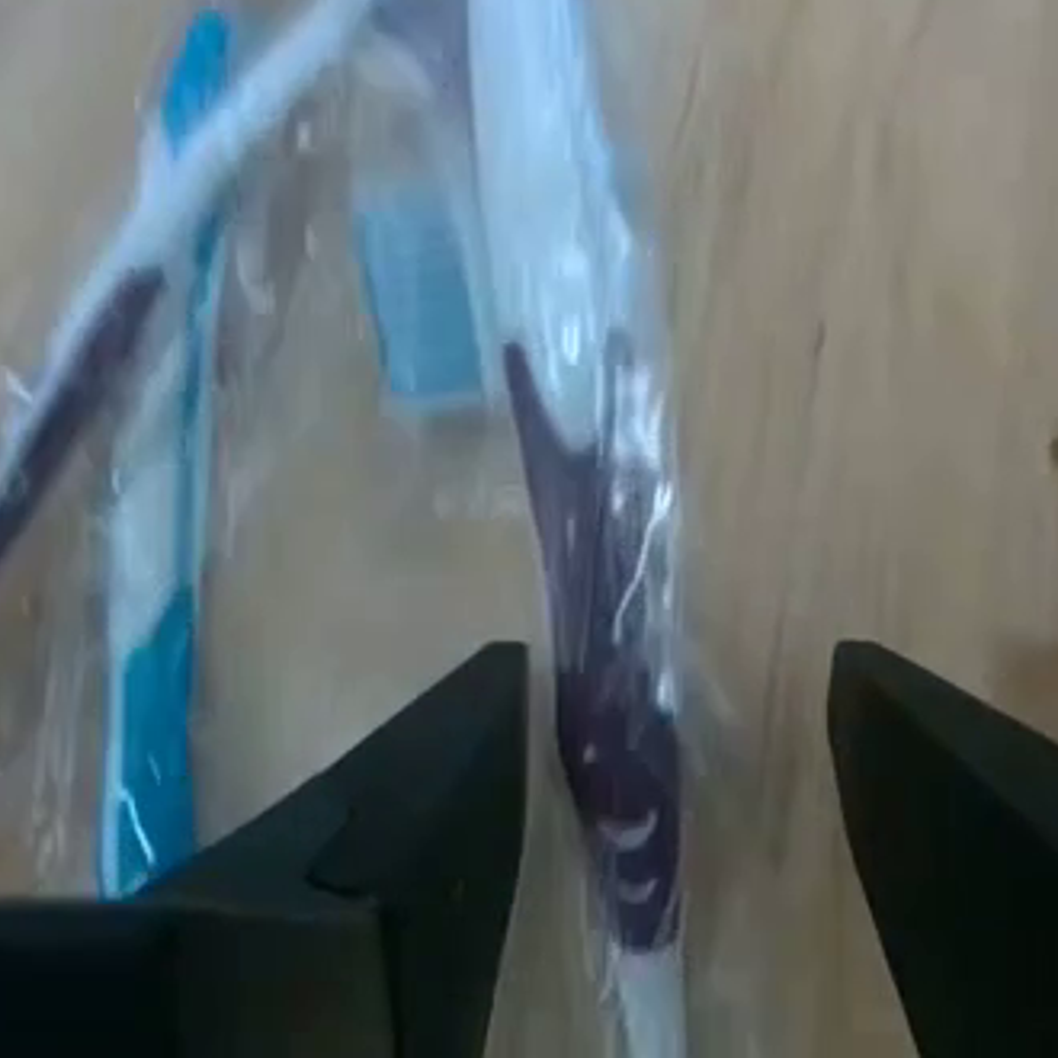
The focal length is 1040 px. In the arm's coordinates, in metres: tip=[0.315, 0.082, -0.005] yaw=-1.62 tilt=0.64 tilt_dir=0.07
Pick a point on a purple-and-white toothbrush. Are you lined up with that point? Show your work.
Purple-and-white toothbrush: pixel (581, 546)
Where the gripper would land if lowered vertically: (699, 678)
Error right in the picture ~ -0.013 m
Error up in the picture ~ 0.014 m
Picture right, in the arm's axes = (cos(yaw), sin(yaw)) = (cos(-1.62), sin(-1.62)) = (-0.049, -0.999)
Picture up, in the arm's axes = (-sin(yaw), cos(yaw)) = (0.999, -0.049)
Move = error right * picture right + error up * picture up = -0.013 * (-0.049, -0.999) + 0.014 * (0.999, -0.049) = (0.015, 0.012) m
Target = tip + move = (0.315, 0.082) + (0.015, 0.012) = (0.330, 0.094) m
Length of the move = sqrt(0.015**2 + 0.012**2) = 0.019 m
Lined up (within 0.02 m)? 0.019 < 0.02, so yes
